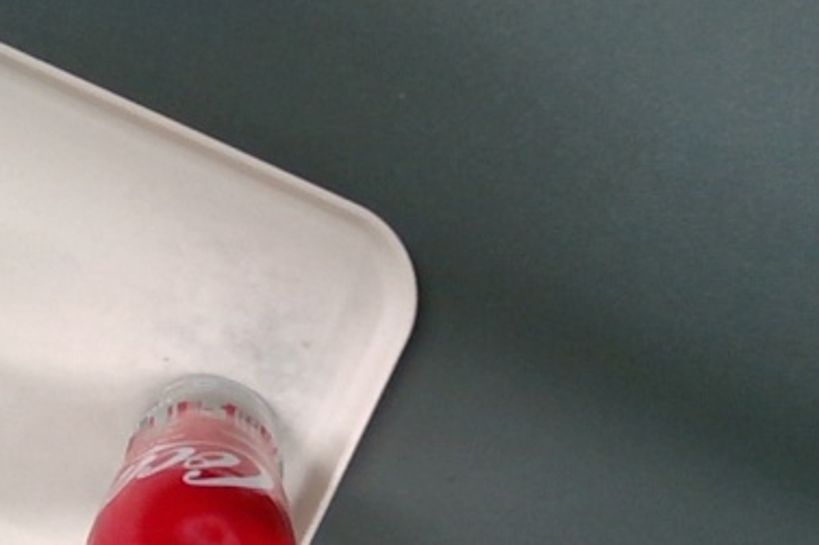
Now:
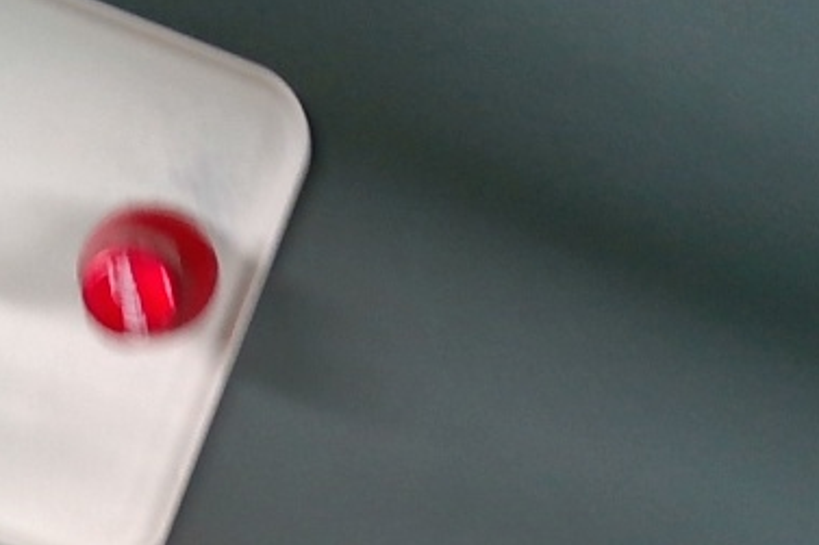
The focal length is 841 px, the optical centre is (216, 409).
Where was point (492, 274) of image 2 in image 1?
[648, 488]
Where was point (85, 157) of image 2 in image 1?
[111, 308]
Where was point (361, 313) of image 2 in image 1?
[469, 530]
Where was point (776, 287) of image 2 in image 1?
out of view
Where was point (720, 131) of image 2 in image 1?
out of view
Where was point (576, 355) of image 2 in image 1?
out of view
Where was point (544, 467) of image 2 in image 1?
out of view
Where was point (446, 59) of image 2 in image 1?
[604, 204]
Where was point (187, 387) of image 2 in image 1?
out of view
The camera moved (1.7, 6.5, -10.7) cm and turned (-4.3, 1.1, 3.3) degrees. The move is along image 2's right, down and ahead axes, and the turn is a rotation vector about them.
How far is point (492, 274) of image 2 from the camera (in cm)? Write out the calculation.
Match in image 1: (648, 488)
Lens distortion: small
With the camera's turn undone = (648, 488) rotated by (4.3, -1.1, -3.3) degrees = (628, 400)
Parallax in x = 628 - 492 = 136 px
Pixels from centre = 628 - 216 = 412 px
Depth = (focal length * move right - pixels from centre * move ahead) / parallax = (841 * 1.7 - 412 * (-10.7)) / 136 = (1429.7 - (-4408.4)) / 136 = 5838.1 / 136 = 42.9 cm
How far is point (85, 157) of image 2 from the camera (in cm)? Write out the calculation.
Match in image 1: (111, 308)
Lens distortion: small
With the camera's turn undone = (111, 308) rotated by (4.3, -1.1, -3.3) degrees = (86, 250)
Parallax in y = 250 - 157 = 93 px
Pixels from centre = 250 - 409 = -159 px
Depth = (focal length * move down - pixels from centre * move ahead) / parallax = (841 * 6.5 - (-159) * (-10.7)) / 93 = (5466.5 - 1701.3) / 93 = 3765.2 / 93 = 40.5 cm
